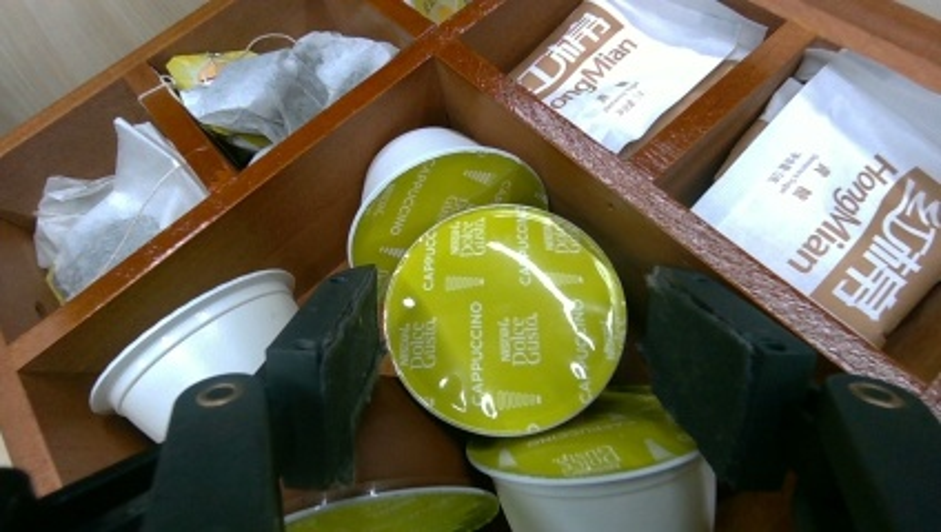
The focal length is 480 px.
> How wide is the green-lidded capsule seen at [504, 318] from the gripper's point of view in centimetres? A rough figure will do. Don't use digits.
five centimetres
